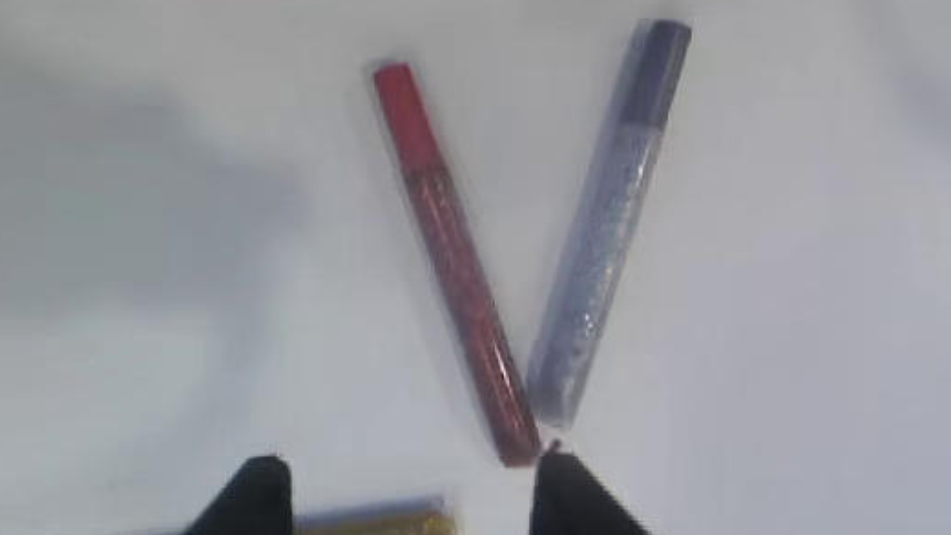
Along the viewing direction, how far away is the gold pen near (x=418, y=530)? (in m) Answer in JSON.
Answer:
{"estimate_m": 0.268}
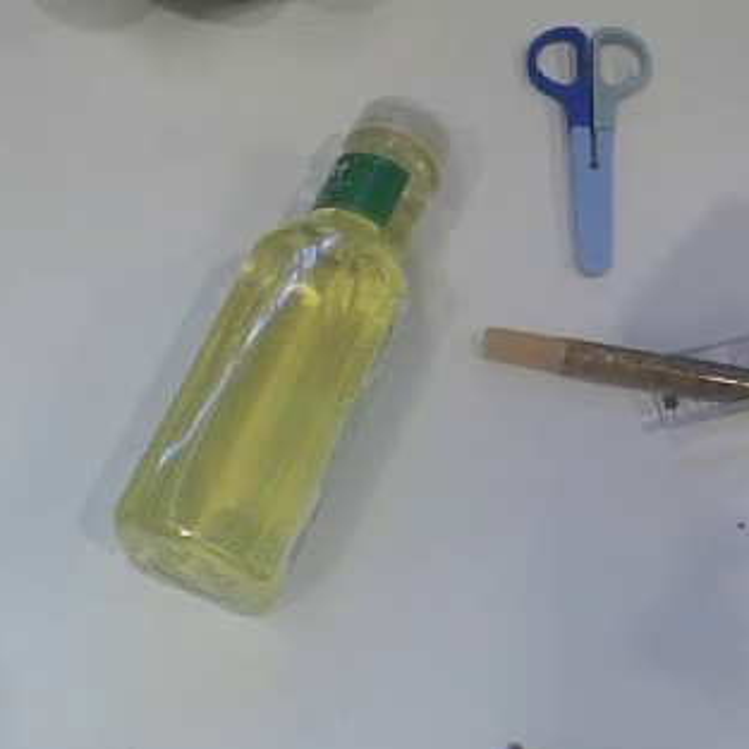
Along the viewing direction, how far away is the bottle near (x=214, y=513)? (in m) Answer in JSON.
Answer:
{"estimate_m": 0.384}
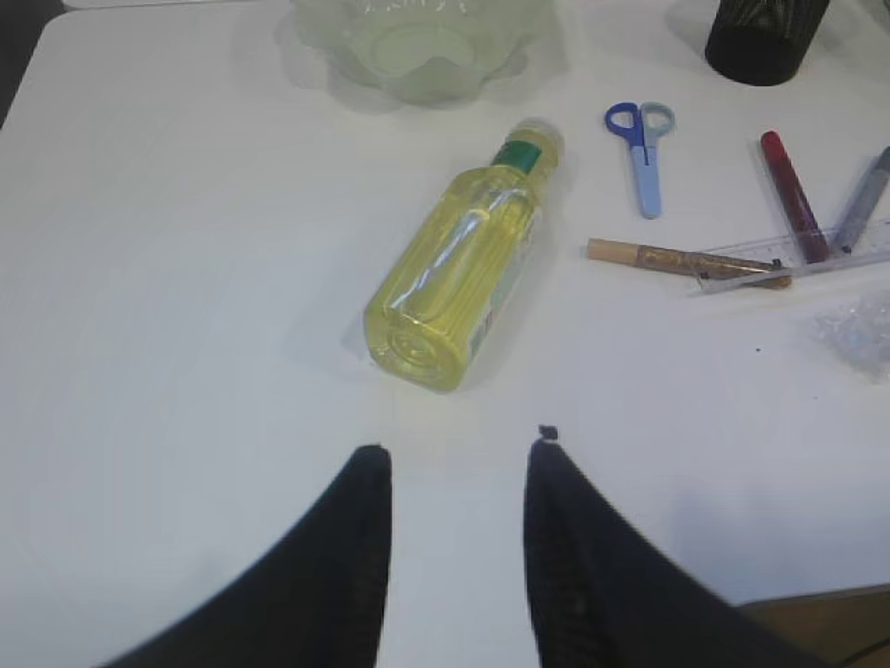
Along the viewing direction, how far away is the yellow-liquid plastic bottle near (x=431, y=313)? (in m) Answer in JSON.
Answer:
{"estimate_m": 0.360}
